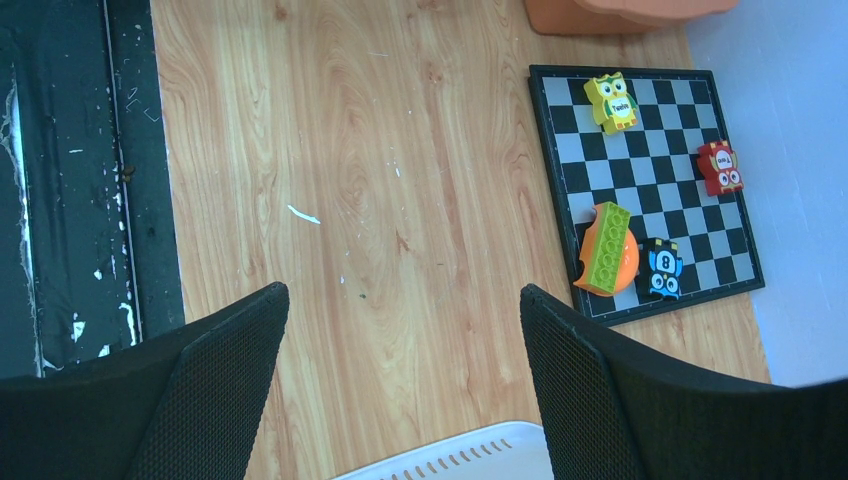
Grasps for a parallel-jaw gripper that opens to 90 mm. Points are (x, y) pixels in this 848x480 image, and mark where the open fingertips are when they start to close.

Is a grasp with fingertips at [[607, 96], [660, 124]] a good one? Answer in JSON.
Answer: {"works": false, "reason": "finger_hits_object"}

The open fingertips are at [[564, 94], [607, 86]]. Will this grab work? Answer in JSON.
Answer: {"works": false, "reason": "finger_hits_object"}

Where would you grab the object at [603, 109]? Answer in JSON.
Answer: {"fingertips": [[597, 72], [628, 135]]}

